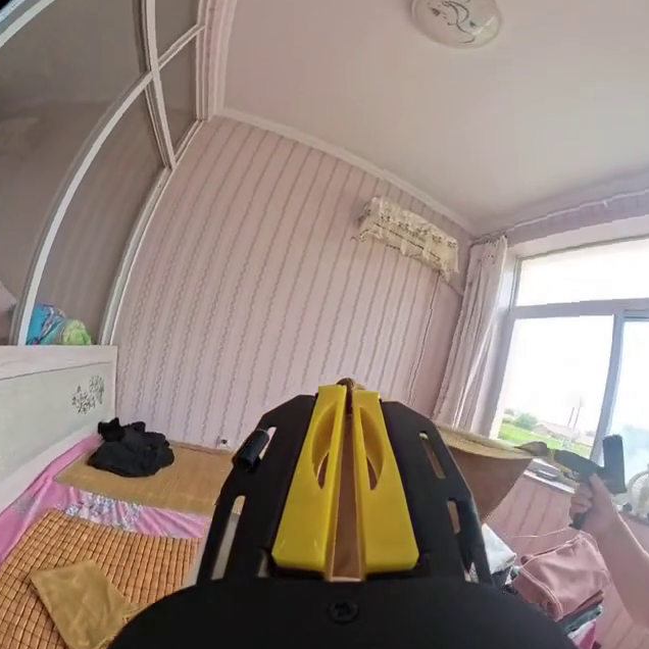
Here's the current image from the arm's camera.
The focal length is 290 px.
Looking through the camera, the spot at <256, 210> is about 195 centimetres away.
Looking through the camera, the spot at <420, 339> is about 239 centimetres away.
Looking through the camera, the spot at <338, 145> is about 208 centimetres away.
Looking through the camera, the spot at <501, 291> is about 222 centimetres away.
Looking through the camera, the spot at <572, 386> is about 156 centimetres away.
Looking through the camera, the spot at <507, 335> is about 222 centimetres away.
